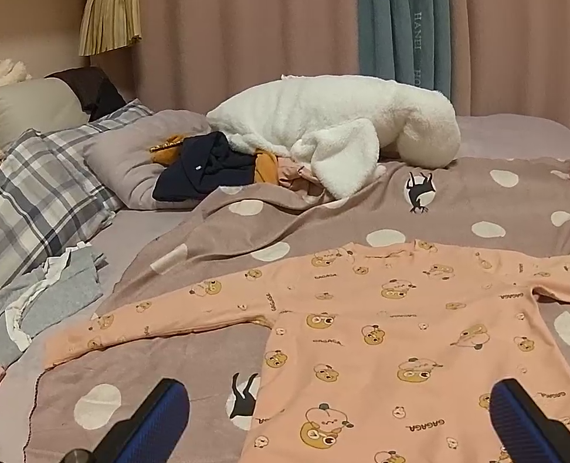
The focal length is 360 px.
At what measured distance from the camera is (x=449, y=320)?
37.6 cm

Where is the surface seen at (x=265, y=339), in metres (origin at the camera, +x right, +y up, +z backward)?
(-0.025, -0.126, -0.411)

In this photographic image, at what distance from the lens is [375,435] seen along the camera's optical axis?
0.26m

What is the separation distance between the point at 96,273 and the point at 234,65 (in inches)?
45.93

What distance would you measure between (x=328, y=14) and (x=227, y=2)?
428 mm

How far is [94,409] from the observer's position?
0.33 m

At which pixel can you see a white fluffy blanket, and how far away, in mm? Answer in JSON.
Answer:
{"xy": [337, 131], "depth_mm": 713}

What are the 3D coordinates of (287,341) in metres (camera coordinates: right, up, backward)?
(0.001, -0.122, -0.386)

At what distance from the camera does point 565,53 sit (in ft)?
3.56

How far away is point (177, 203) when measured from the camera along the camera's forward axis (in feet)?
2.75

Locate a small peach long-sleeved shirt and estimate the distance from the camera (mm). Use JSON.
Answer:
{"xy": [401, 366], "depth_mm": 327}

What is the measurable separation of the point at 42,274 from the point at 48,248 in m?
0.08

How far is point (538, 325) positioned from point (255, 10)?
150.0cm

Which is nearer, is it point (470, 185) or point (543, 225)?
point (543, 225)

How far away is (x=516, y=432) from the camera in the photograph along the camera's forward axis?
7.3cm

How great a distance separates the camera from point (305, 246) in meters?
0.61

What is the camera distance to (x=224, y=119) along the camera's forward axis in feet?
2.83

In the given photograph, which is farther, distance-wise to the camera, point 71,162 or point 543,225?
point 71,162

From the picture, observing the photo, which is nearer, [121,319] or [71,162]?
[121,319]
